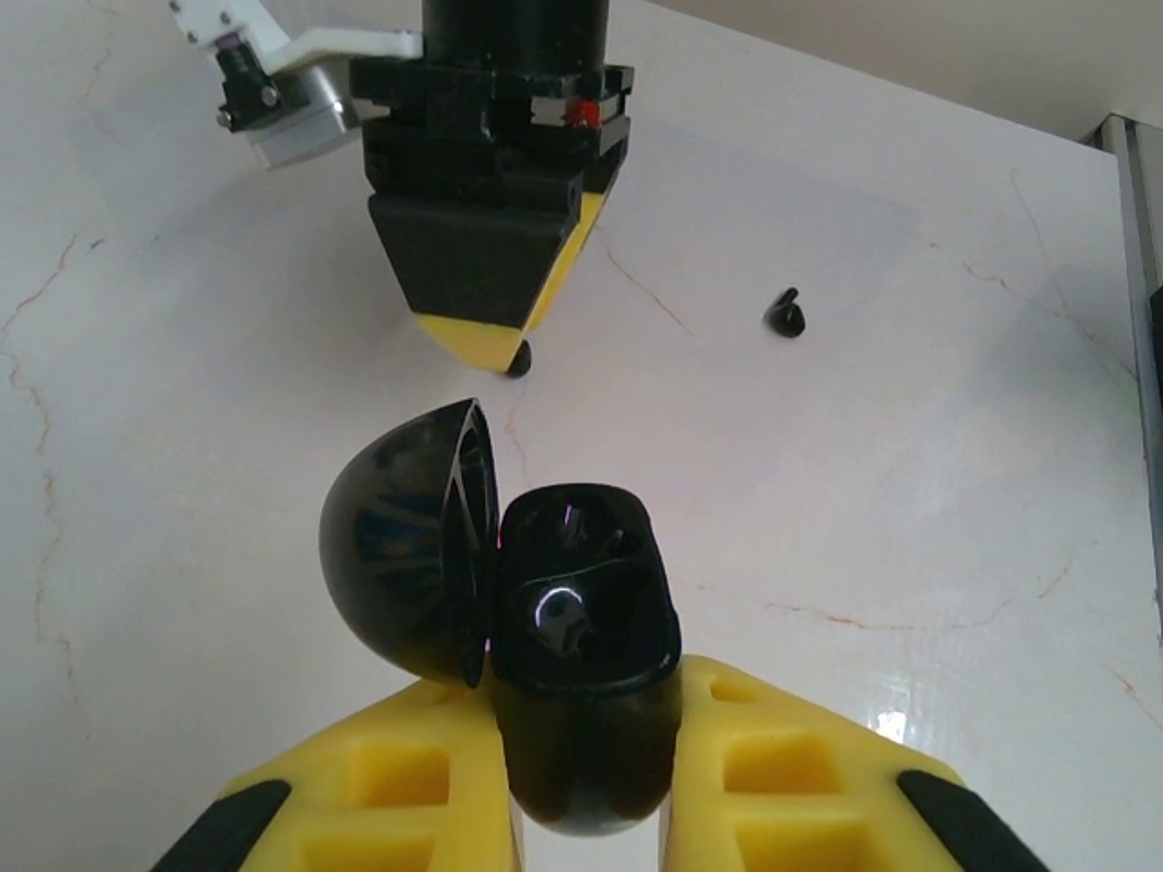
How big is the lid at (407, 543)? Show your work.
Actual size ≈ 3.0 cm
Endpoints: (398, 665), (418, 419)
Size in pixels = √((418 - 398)² + (665 - 419)²) = 247 px
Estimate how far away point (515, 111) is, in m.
0.199
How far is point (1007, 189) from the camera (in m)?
0.449
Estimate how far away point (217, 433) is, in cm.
27.2
